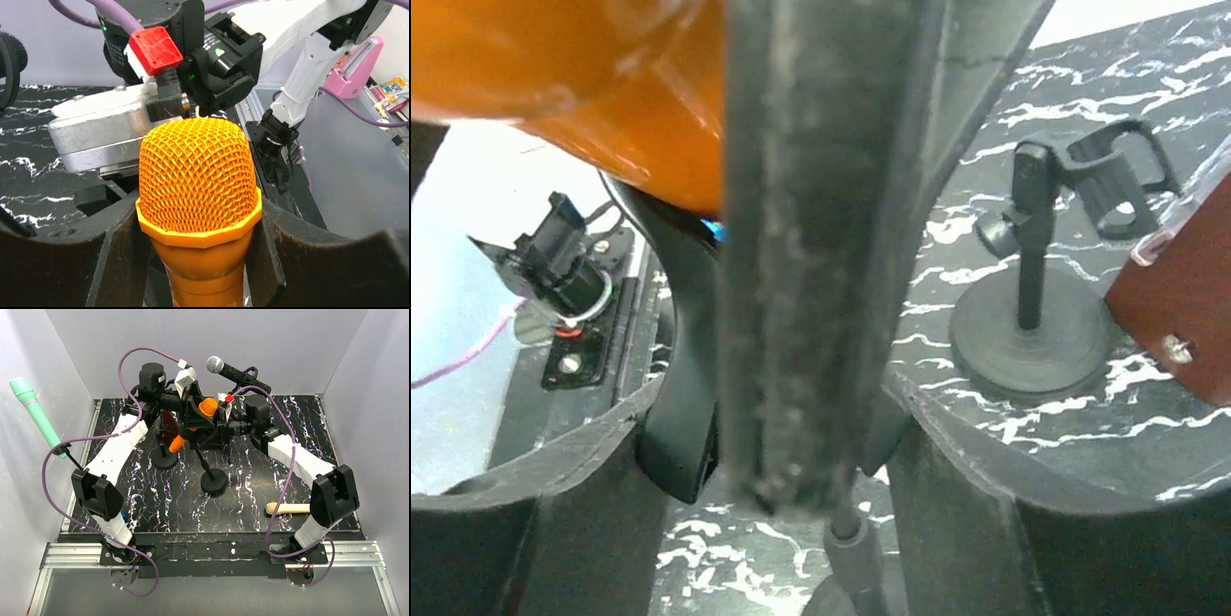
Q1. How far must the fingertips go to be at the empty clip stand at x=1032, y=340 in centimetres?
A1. 30.9 centimeters.

